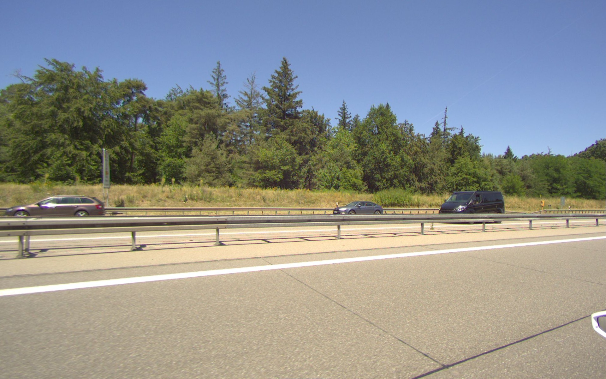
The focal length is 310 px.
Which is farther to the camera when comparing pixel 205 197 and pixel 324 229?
pixel 205 197

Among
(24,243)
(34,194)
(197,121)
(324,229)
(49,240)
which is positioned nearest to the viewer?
(24,243)

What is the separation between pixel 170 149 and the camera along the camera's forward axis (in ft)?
149

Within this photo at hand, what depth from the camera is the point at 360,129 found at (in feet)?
190

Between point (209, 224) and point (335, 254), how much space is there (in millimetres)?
3261

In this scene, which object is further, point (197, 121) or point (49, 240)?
point (197, 121)

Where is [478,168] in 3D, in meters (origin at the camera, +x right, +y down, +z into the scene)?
(37.17, -4.80, 66.66)

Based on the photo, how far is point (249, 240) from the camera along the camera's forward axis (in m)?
8.92

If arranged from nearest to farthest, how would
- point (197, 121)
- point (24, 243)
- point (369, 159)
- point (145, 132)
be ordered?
point (24, 243), point (145, 132), point (197, 121), point (369, 159)

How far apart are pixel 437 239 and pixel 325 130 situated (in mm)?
59505

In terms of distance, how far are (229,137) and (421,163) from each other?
3618 centimetres

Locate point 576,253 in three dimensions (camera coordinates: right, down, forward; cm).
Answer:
(725, 158, 832)

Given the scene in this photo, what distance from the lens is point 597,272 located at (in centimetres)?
625

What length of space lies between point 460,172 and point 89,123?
65289 mm

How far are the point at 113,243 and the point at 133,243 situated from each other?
1.41 feet

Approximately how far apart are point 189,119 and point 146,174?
10.5 meters

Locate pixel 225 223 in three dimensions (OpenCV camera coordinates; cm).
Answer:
(-210, 79, 822)

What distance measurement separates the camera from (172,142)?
144 ft

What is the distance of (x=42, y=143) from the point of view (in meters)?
33.1

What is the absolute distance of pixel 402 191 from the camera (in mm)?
41596

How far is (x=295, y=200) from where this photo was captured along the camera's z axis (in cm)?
3299

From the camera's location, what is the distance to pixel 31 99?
34.3 meters
